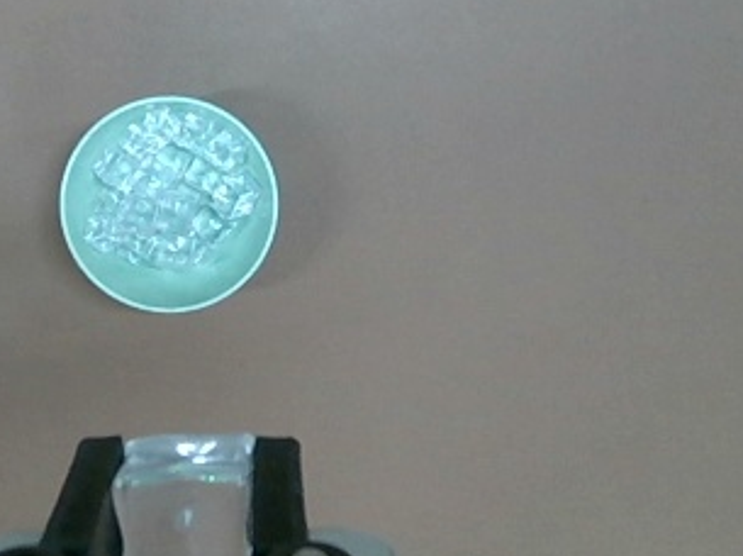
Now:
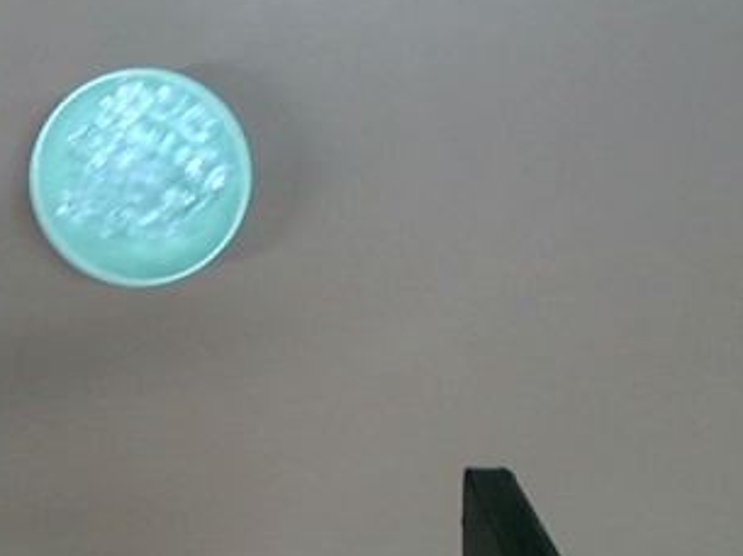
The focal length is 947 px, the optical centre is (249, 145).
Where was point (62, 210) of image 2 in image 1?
[89, 238]
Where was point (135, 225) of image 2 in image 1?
[162, 252]
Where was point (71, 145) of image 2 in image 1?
[99, 172]
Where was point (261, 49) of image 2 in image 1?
[287, 76]
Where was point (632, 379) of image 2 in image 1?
[663, 405]
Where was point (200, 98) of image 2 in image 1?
[227, 125]
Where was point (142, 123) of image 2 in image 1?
[169, 149]
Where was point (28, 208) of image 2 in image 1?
[56, 235]
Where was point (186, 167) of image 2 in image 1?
[213, 194]
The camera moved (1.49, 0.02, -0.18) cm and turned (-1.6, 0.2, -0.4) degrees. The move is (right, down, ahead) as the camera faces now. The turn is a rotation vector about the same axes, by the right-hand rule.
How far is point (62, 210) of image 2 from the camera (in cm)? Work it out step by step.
Same point in image 1: (89, 238)
Lens distortion: small
With the camera's turn undone = (89, 238) rotated by (1.6, -0.2, 0.4) degrees = (85, 210)
Shift in x = 85 - 62 = 23 px
Pixels from centre = 85 - 249 = -164 px
Depth = (focal length · move right - pixels from centre · move ahead) / shift = (947 · 1.49 - (-164) · (-0.18)) / 23 = (1411.03 - 29.52) / 23 = 1381.51 / 23 = 60.1 cm
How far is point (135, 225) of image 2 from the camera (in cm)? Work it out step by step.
Same point in image 1: (162, 252)
Lens distortion: small
With the camera's turn undone = (162, 252) rotated by (1.6, -0.2, 0.4) degrees = (158, 225)
Shift in x = 158 - 135 = 23 px
Pixels from centre = 158 - 249 = -91 px
Depth = (focal length · move right - pixels from centre · move ahead) / shift = (947 · 1.49 - (-91) · (-0.18)) / 23 = (1411.03 - 16.38) / 23 = 1394.65 / 23 = 60.6 cm
